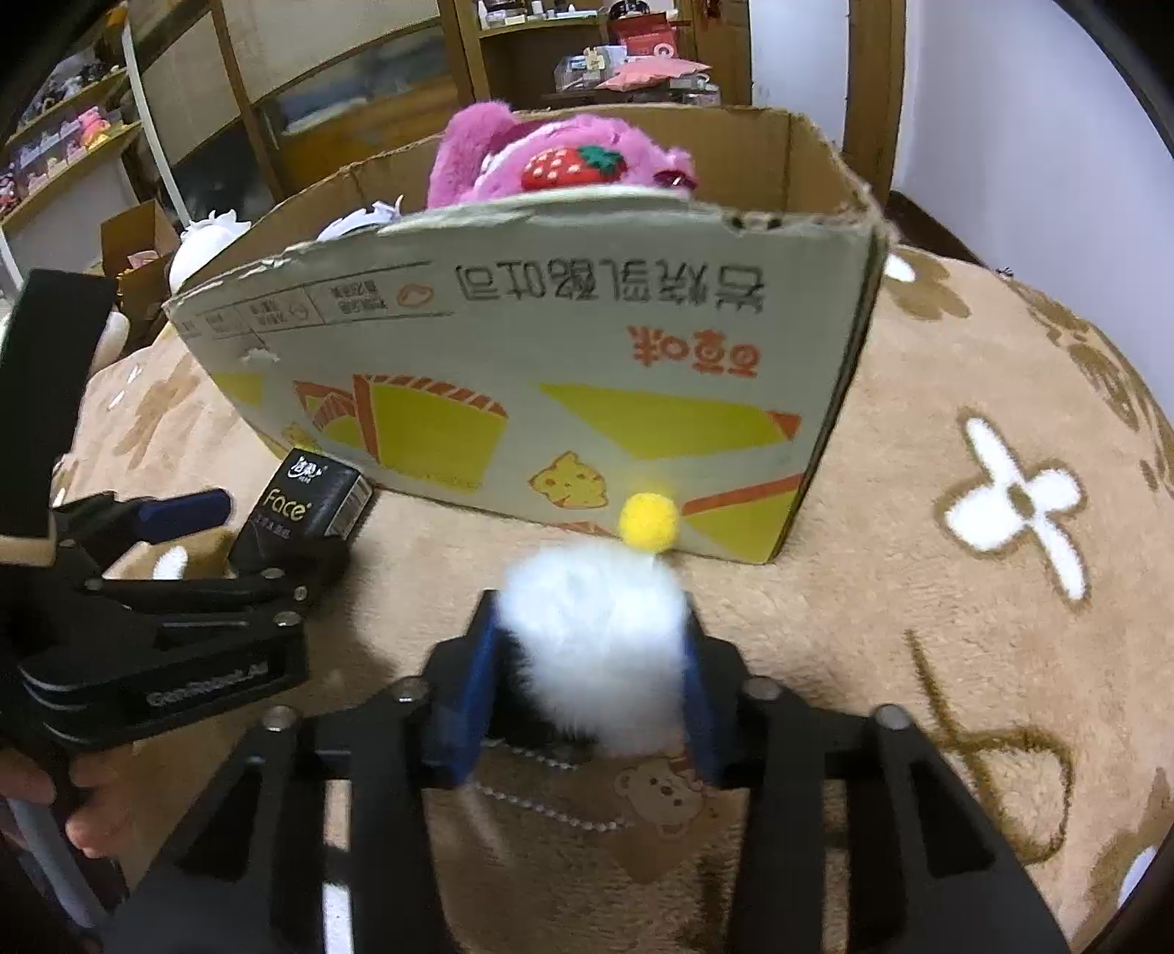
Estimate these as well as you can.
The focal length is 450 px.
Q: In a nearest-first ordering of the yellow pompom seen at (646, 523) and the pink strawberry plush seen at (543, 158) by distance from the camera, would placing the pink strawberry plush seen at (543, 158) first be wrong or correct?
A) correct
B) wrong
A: A
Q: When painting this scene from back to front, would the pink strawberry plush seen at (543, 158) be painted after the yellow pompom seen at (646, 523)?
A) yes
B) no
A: A
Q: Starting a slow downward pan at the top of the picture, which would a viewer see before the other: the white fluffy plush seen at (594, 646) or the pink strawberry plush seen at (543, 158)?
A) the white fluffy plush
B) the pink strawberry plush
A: B
